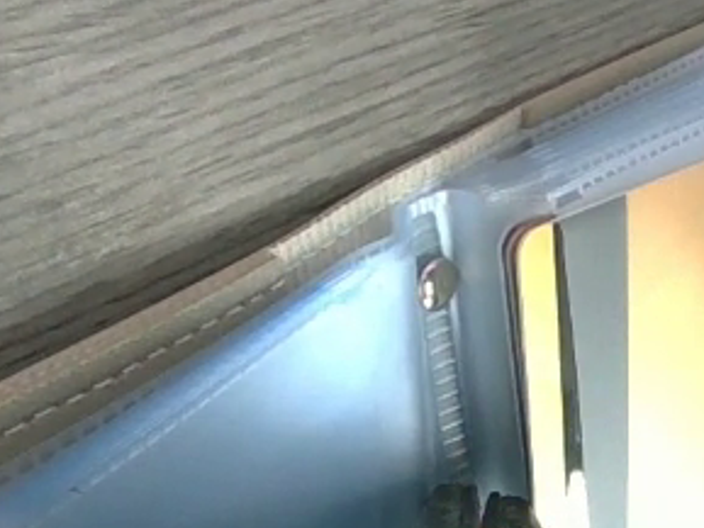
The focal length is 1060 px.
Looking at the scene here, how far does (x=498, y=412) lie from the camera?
0.444 feet

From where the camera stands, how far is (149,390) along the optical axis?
0.377 ft

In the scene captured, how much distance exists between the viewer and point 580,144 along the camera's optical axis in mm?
137

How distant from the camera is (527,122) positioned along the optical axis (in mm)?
141

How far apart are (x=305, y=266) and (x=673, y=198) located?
5.1cm

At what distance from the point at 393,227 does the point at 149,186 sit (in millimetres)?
32

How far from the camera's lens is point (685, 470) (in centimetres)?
15.5

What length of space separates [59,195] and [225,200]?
0.059 ft

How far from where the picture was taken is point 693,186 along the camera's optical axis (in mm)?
140

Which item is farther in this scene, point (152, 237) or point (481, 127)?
point (481, 127)

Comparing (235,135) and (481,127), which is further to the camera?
(481,127)

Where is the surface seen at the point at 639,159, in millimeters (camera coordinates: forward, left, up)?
(134, -37, 13)

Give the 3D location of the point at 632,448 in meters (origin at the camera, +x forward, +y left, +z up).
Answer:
(0.146, -0.040, -0.026)

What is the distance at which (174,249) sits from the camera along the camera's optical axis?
11.4 cm

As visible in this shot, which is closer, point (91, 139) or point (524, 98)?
point (91, 139)

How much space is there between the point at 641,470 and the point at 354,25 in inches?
2.96

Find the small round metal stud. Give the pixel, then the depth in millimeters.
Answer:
(437, 283), 132 millimeters

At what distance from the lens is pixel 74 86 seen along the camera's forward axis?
0.341 ft
